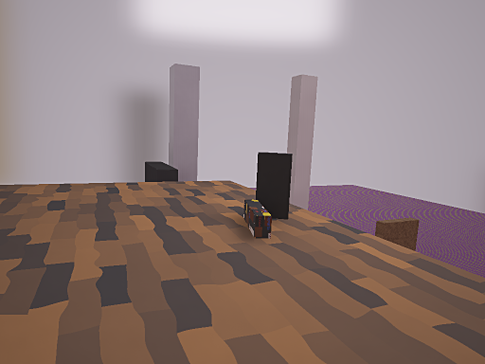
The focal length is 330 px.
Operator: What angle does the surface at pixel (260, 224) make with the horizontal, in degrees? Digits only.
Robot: 90
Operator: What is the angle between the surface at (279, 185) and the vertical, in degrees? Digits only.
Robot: 0
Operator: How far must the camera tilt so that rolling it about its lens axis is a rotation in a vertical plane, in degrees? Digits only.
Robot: 8
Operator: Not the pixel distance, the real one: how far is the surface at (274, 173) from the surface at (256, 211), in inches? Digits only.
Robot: 4.3
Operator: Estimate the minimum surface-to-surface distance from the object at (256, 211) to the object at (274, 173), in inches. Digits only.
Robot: 0.3
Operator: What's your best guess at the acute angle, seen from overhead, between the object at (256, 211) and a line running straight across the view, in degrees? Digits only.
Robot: 82
